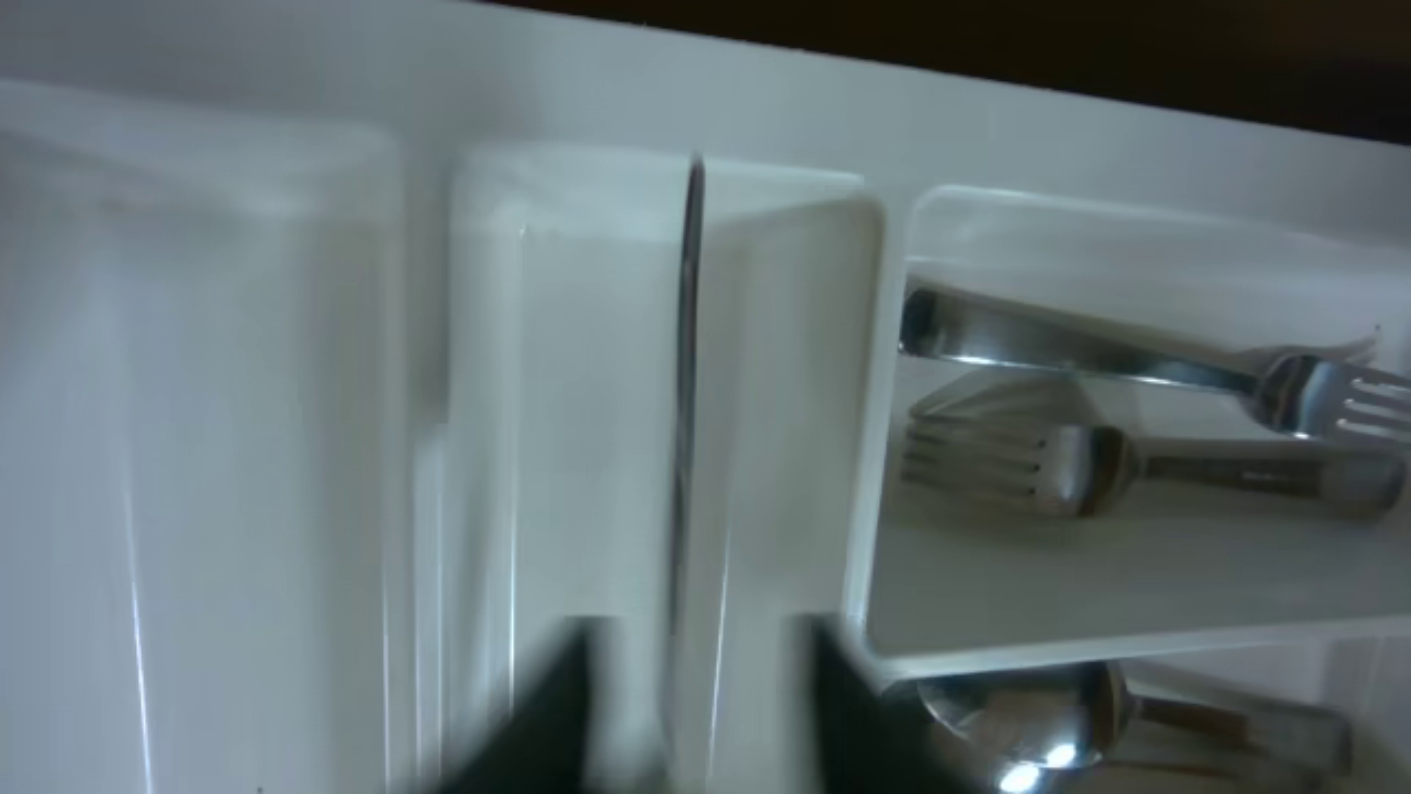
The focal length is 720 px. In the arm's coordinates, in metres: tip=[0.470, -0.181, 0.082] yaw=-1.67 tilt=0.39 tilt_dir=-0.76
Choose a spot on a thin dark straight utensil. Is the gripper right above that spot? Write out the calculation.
Thin dark straight utensil: at (688, 398)
Going straight down, the gripper lands at: (618, 479)
Gap right in the image ≈ 0.017 m
Gap up in the image ≈ 0.021 m
Image right, in the arm's axes = (cos(yaw), sin(yaw)) = (cos(-1.67), sin(-1.67)) = (-0.099, -0.995)
Image up, in the arm's axes = (-sin(yaw), cos(yaw)) = (0.995, -0.099)
Move = gap right * image right + gap up * image up = 0.017 * (-0.099, -0.995) + 0.021 * (0.995, -0.099) = (0.019, -0.019) m
Target = tip + move = (0.470, -0.181) + (0.019, -0.019) = (0.489, -0.200) m
Length of the move = sqrt(0.019^2 + (-0.019)^2) = 0.027 m
Lined up (within 0.02 m)? 0.027 >= 0.02, so no
